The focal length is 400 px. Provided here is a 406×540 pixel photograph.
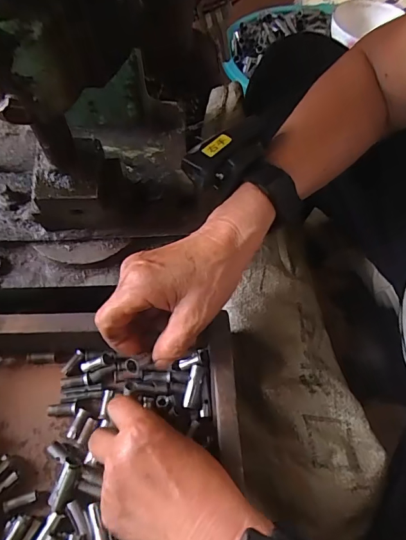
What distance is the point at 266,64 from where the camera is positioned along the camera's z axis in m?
0.46

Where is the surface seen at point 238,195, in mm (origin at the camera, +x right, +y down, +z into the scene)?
(29, -60, 324)

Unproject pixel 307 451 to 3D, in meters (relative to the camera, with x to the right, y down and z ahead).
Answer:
(0.090, 0.157, 0.347)

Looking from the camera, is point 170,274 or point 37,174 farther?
point 37,174

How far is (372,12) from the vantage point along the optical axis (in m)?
0.72

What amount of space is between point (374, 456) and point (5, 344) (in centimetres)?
34.0

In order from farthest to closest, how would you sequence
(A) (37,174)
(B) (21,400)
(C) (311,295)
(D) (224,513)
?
(C) (311,295)
(B) (21,400)
(A) (37,174)
(D) (224,513)

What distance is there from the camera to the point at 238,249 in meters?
0.30

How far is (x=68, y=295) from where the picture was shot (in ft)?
1.25

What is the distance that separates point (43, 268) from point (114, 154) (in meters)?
0.14

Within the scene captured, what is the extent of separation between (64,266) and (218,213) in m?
0.16

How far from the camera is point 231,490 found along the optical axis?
257 mm

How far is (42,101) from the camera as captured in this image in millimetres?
228

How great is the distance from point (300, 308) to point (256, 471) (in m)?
0.15

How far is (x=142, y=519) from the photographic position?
0.822 ft

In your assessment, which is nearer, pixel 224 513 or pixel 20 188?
pixel 224 513

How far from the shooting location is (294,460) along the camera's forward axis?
34.6cm

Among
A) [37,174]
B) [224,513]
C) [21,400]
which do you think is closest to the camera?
[224,513]

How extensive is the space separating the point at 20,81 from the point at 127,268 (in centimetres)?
13.0

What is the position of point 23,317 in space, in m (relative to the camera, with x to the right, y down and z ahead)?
(-0.151, 0.040, 0.337)

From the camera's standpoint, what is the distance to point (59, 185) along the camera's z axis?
12.71 inches

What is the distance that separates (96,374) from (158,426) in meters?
0.11

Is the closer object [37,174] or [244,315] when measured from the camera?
[37,174]
